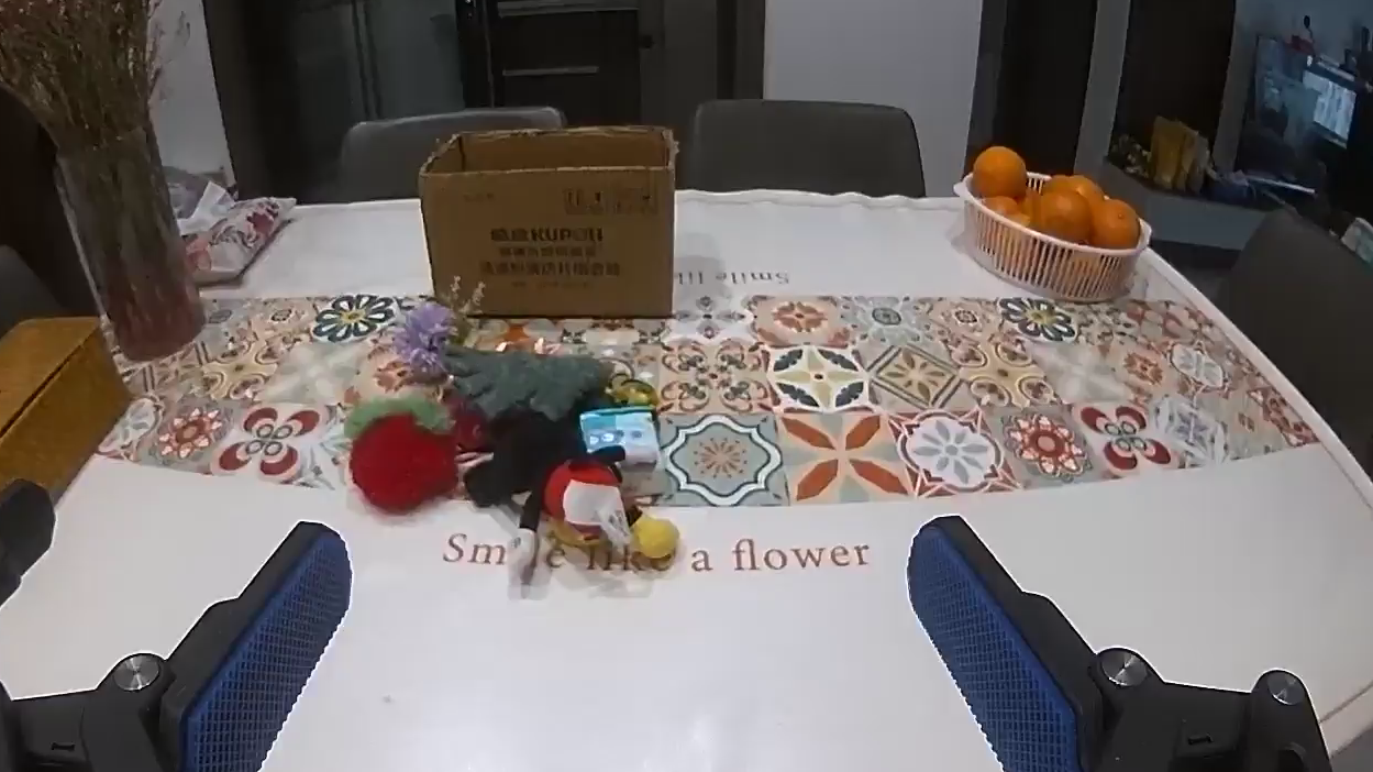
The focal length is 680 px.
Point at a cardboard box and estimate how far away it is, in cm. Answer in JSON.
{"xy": [558, 223], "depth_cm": 60.2}
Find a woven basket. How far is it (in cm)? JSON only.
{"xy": [1029, 258], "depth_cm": 66.8}
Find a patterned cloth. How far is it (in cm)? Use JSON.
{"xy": [784, 397], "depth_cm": 54.5}
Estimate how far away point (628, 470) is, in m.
0.441
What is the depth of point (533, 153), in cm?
71.4
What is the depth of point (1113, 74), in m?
2.233
